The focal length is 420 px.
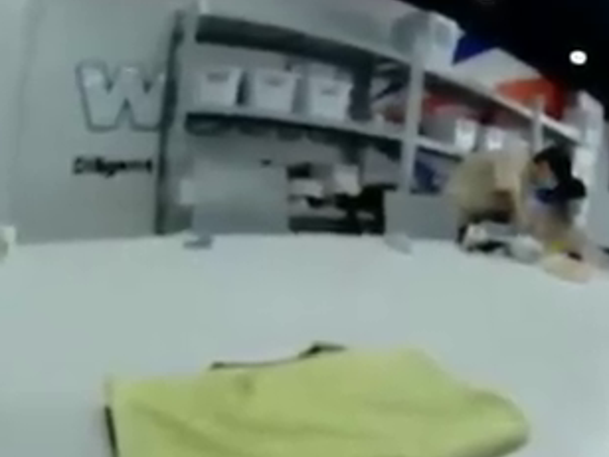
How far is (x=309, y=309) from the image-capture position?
65.2cm

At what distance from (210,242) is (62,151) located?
1.818 metres

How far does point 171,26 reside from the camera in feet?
7.998

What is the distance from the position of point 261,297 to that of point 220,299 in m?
0.071

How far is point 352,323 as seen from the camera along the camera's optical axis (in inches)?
24.20

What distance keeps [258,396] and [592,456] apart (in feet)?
1.148

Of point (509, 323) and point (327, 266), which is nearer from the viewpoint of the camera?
point (509, 323)

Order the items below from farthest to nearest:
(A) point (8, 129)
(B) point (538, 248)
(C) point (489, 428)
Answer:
(A) point (8, 129), (B) point (538, 248), (C) point (489, 428)

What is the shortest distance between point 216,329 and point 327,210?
2.048 meters

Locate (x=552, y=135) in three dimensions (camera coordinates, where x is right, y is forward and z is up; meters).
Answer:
(2.403, 3.611, 1.052)

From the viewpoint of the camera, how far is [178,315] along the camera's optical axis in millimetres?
578

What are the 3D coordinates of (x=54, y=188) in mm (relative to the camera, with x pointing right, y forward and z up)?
(-1534, 2298, 325)

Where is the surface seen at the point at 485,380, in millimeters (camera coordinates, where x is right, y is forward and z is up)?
(226, 462, -179)

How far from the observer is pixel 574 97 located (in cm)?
379.7

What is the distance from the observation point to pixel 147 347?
471 mm

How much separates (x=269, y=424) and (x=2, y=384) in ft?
0.966

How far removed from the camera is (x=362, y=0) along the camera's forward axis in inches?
115.41

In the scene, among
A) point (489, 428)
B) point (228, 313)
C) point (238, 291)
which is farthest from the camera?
point (238, 291)

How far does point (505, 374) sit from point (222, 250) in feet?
2.379

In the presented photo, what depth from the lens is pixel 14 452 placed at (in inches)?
9.85

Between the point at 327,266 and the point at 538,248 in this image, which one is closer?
the point at 327,266

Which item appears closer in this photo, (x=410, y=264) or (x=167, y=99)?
(x=410, y=264)

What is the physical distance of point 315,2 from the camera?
2795mm
